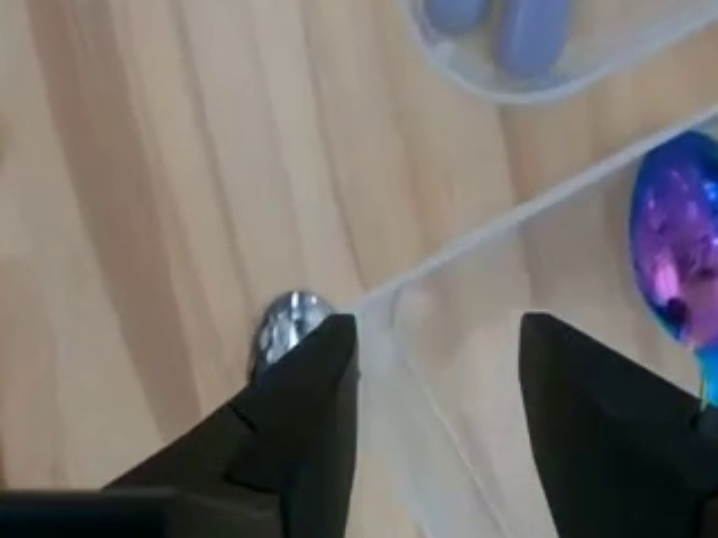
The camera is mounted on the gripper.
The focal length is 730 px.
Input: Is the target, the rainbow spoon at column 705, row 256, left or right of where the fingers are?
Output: It's right for the rainbow spoon at column 705, row 256.
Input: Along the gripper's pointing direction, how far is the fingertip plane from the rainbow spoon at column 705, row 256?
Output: Looks like 0.093 meters.
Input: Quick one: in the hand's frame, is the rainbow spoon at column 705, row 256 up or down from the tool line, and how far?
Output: Move the gripper 0.028 meters down.
